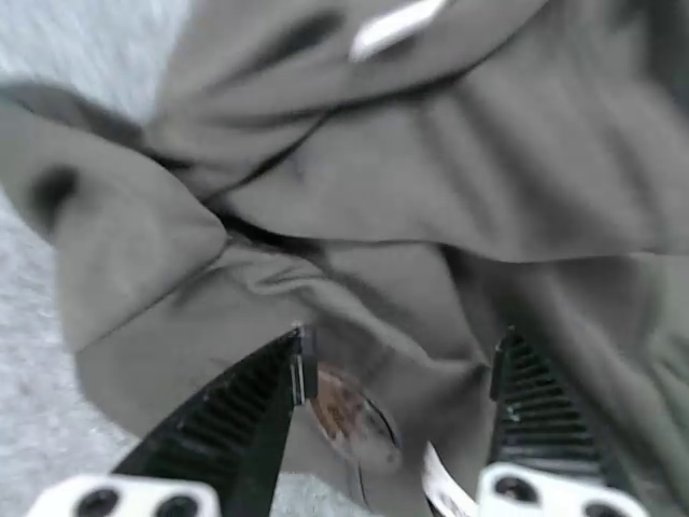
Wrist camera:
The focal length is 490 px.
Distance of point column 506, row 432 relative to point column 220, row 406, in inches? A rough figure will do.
around 2 inches

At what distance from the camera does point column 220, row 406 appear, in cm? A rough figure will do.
around 10 centimeters

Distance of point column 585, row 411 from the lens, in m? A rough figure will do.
around 0.09 meters

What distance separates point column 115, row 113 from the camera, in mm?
around 142 millimeters

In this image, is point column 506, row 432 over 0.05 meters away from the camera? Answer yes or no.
yes

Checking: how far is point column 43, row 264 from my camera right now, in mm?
around 154 millimeters

